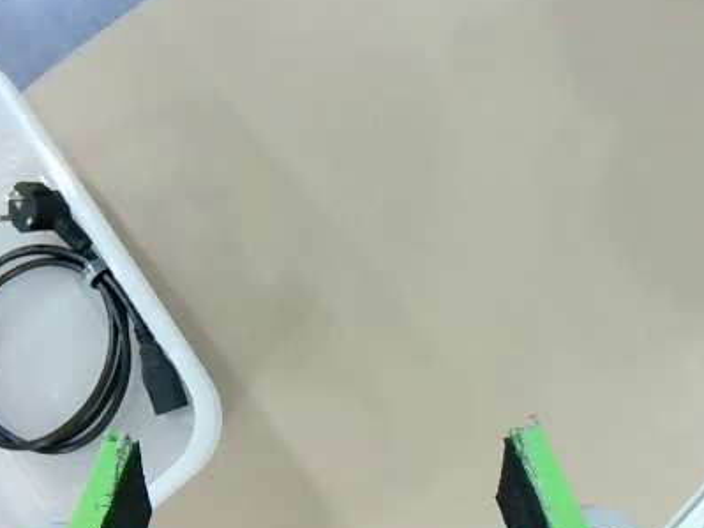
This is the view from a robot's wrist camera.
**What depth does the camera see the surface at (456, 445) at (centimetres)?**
Around 41.5 cm.

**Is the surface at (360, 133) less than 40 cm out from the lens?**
No

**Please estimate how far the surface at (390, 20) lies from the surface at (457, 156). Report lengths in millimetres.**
Roughly 134 mm in a straight line.

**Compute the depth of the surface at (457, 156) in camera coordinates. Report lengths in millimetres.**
The depth is 472 mm.

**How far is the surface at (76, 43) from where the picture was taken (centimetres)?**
Close to 158.4 cm.

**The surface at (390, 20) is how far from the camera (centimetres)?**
It's 50.5 cm away.

